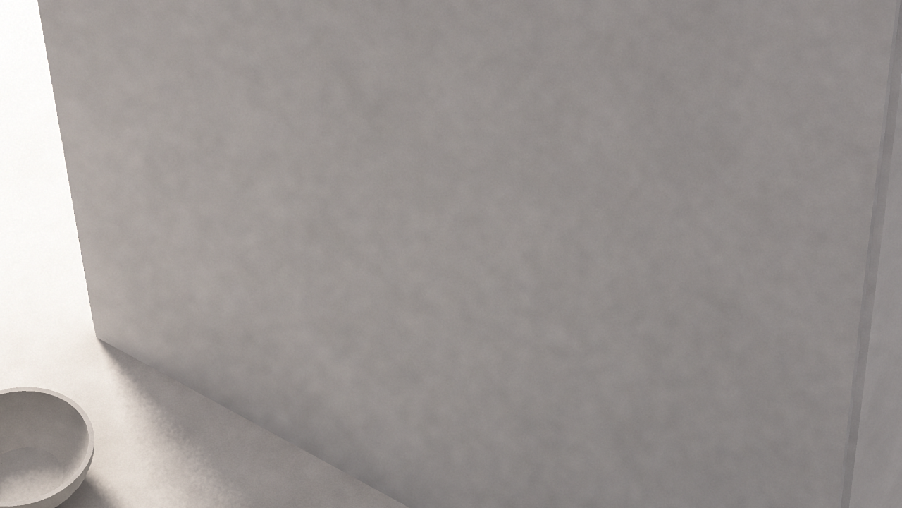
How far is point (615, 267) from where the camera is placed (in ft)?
4.248

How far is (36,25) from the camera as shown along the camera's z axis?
1.828m

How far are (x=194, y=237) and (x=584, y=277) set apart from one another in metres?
0.275

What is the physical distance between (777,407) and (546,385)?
144 mm

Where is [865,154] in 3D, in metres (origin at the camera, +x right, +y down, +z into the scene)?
(0.169, -0.041, 1.147)

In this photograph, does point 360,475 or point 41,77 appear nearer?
point 360,475

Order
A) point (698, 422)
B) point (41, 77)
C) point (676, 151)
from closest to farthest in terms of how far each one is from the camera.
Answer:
point (676, 151)
point (698, 422)
point (41, 77)

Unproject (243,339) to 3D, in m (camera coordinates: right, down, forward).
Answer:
(-0.114, 0.046, 1.536)

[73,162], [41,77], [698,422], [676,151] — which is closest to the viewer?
[676,151]

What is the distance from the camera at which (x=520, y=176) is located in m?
1.295

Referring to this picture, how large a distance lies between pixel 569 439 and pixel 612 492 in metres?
0.035

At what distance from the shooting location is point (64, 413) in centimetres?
156.4

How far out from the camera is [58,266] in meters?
1.676

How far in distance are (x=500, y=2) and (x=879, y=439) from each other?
0.902 ft

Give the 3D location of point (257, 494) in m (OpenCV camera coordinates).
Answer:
(-0.107, 0.133, 1.550)

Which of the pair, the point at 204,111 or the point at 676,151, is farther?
the point at 204,111

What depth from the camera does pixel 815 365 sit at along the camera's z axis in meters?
1.251

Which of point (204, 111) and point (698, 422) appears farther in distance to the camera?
point (204, 111)

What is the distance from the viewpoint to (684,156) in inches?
47.89

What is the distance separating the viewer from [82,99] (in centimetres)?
148.3

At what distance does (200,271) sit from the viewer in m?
1.519

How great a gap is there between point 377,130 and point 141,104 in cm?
16.7

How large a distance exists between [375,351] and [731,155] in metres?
0.323
